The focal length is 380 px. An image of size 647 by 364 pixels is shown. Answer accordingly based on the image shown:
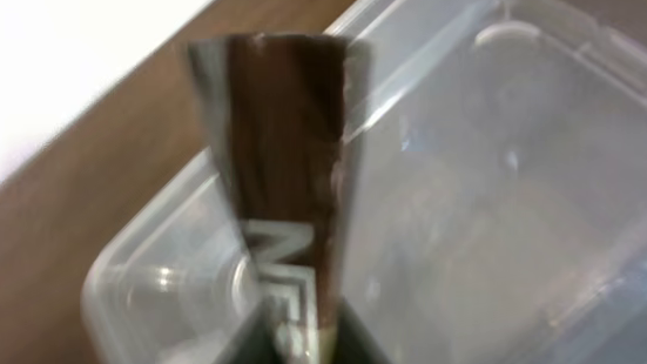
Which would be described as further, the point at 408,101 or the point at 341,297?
the point at 408,101

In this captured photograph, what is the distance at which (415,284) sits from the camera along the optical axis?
0.248m

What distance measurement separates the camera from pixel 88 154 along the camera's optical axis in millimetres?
332

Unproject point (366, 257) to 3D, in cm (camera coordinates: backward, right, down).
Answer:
(-25.8, 2.9, 5.1)

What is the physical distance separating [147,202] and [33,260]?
0.120m

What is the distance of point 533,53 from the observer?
269 millimetres

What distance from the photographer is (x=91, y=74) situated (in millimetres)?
322

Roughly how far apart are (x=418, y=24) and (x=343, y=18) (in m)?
0.065

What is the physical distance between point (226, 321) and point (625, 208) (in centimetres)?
26.4

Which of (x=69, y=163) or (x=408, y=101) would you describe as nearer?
(x=408, y=101)

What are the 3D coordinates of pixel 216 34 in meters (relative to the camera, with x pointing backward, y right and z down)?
(-0.333, -0.096, -0.132)

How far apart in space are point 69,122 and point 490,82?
1.194ft

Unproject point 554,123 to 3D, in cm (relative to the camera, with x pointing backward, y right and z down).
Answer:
(-25.5, 15.0, -3.8)

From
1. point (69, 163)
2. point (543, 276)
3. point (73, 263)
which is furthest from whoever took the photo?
point (69, 163)

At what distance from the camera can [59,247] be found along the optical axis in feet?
1.033

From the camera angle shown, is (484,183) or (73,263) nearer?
(484,183)

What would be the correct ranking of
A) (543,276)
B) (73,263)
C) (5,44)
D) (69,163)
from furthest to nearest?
(69,163) > (73,263) > (5,44) > (543,276)

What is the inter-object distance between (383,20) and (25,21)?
0.259 meters

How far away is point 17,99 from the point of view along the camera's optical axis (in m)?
0.297

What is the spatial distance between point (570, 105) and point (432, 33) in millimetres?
102

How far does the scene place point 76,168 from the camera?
0.331 m

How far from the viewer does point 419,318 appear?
0.797ft

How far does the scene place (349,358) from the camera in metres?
0.063
